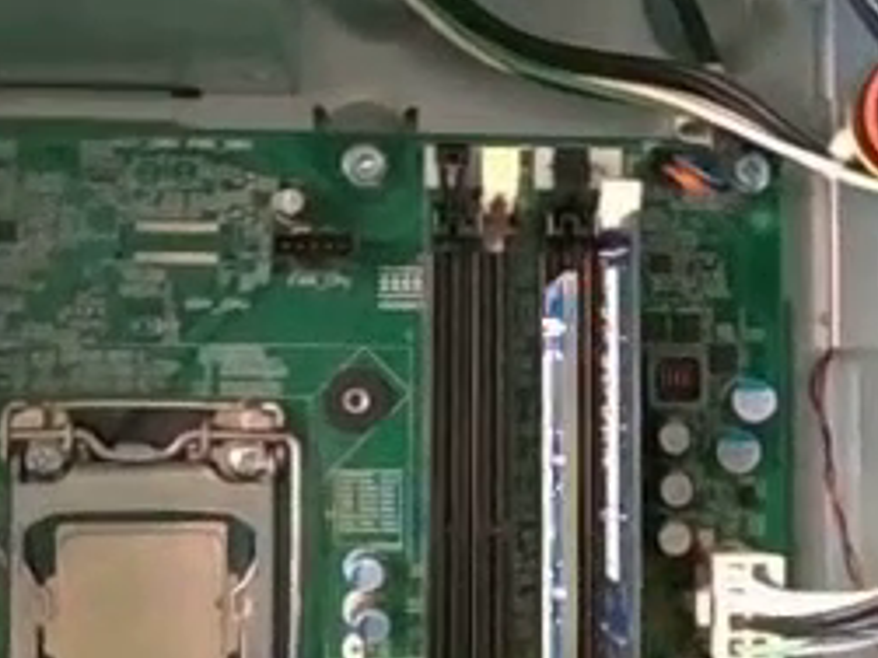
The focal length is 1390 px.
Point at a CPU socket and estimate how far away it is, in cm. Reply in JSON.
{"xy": [155, 509], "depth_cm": 24.8}
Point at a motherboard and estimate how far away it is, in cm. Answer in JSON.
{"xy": [8, 533], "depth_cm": 24.7}
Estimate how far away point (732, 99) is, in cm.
25.8
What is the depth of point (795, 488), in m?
0.272
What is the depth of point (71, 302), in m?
0.253
